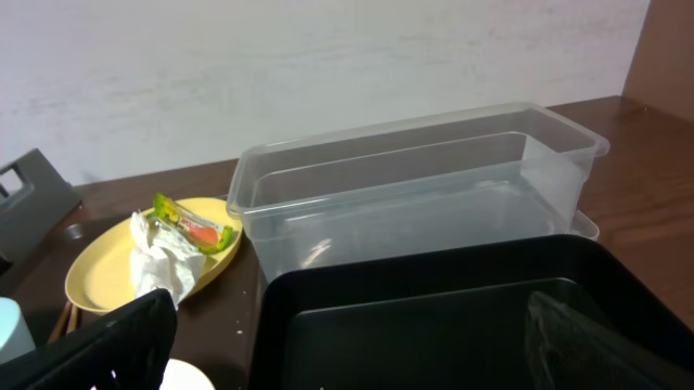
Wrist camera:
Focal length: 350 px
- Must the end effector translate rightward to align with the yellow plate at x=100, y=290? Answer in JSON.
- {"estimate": false}
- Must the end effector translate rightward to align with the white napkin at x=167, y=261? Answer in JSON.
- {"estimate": false}
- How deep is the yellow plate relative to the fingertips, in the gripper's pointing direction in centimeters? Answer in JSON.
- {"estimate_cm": 21.1}
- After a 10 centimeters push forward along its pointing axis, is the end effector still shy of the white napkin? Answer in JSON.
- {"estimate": true}
